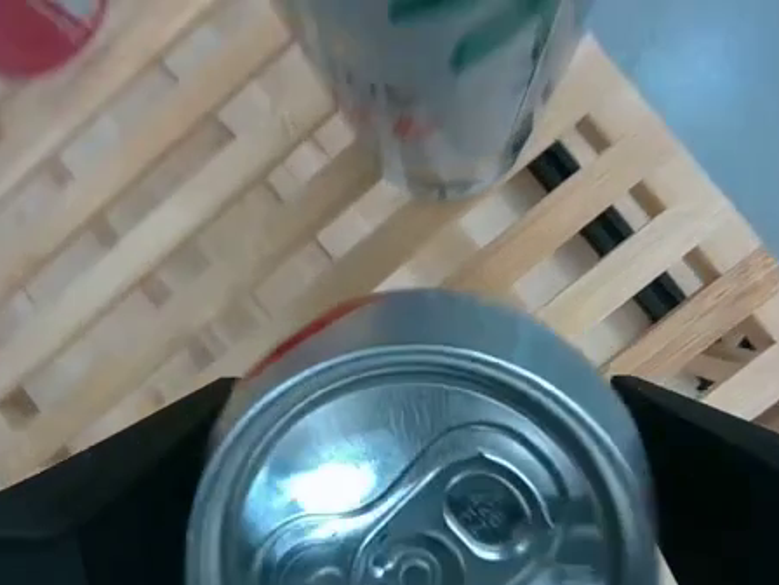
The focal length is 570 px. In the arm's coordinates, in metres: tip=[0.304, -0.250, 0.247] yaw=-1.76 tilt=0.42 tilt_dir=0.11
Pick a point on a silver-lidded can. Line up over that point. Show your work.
Silver-lidded can: at (423, 470)
Spot straight below the gripper: (437, 404)
Error right in the picture ≈ 0.000 m
Error up in the picture ≈ -0.003 m
Picture right, in the arm's axes = (cos(yaw), sin(yaw)) = (cos(-1.76), sin(-1.76)) = (-0.188, -0.982)
Picture up, in the arm's axes = (-sin(yaw), cos(yaw)) = (0.982, -0.188)
Move = error right * picture right + error up * picture up = 0.000 * (-0.188, -0.982) + (-0.003) * (0.982, -0.188) = (-0.003, 0.001) m
Goal = tip + move = (0.304, -0.250) + (-0.003, 0.001) = (0.301, -0.249) m
Length of the move = sqrt((-0.003)^2 + 0.001^2) = 0.003 m
Lined up before moving (within 0.02 m)? 0.003 < 0.02, so yes
